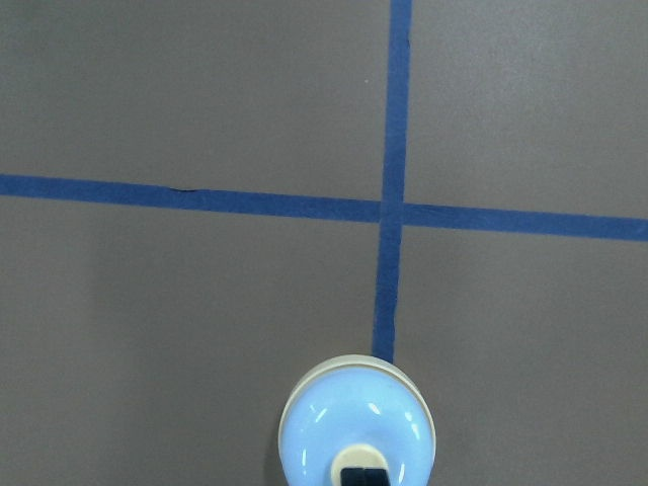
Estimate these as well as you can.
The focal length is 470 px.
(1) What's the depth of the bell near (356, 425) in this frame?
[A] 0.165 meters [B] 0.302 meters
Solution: A
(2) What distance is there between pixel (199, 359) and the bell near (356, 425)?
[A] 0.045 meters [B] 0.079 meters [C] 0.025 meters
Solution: B
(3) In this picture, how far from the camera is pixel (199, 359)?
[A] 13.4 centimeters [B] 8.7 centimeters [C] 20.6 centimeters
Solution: C
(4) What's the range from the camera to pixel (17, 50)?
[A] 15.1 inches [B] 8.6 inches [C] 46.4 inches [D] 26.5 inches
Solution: B
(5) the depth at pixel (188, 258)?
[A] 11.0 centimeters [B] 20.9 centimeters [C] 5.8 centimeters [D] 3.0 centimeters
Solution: B
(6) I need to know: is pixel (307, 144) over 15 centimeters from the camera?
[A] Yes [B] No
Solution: A
